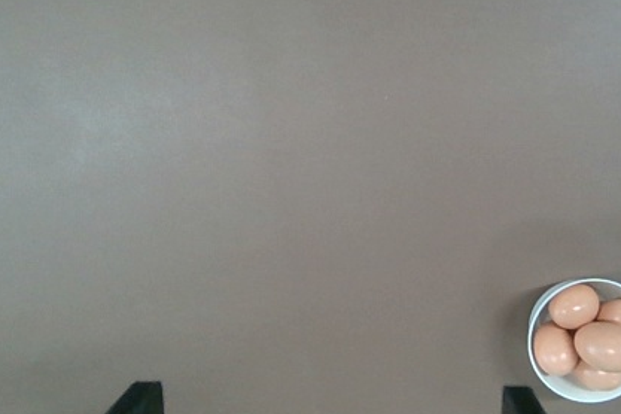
(1) Someone sees this photo directly on a screen. Which half, right or left, should they look at to find the white bowl at x=608, y=289?
Solution: right
(2) If the egg at x=605, y=346 slid a bit leftward in the camera's view, would the room between it and the gripper become larger or smaller?
Solution: smaller
